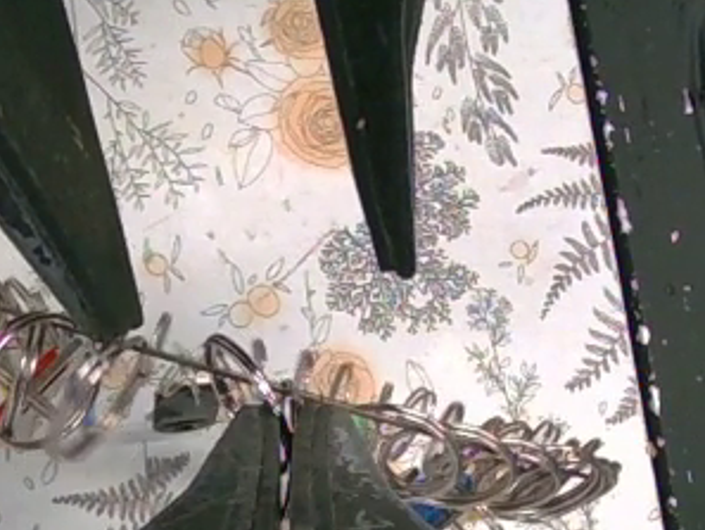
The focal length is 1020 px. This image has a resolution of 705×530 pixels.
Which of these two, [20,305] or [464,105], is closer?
[20,305]

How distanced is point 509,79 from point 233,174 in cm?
12.1

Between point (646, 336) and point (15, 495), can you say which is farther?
point (646, 336)

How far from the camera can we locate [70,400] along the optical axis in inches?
14.16

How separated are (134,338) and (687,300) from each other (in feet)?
0.702

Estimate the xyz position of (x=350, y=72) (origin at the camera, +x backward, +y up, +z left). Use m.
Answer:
(-0.121, 0.022, 0.000)

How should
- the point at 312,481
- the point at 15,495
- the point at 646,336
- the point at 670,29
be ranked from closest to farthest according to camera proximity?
the point at 312,481 → the point at 15,495 → the point at 646,336 → the point at 670,29

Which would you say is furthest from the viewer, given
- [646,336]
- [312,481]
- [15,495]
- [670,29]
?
[670,29]

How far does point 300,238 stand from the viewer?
0.391 metres

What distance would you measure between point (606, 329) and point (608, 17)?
0.443ft

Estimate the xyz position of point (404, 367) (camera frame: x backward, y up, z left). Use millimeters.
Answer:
(-382, -38, -19)

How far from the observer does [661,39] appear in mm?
438

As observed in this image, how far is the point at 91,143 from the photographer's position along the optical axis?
0.151m

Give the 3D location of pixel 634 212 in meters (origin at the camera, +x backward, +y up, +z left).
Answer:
(-0.413, 0.021, -0.112)

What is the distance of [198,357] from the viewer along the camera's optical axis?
14.68 inches

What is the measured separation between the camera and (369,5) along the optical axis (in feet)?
0.379

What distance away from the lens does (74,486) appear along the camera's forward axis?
35.3 centimetres

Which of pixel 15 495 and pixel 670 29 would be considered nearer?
pixel 15 495

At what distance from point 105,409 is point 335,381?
84mm

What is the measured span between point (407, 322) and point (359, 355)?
0.023 m

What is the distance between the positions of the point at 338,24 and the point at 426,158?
0.961 feet

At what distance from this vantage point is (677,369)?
39.6cm

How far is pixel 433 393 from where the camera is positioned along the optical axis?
1.250 ft
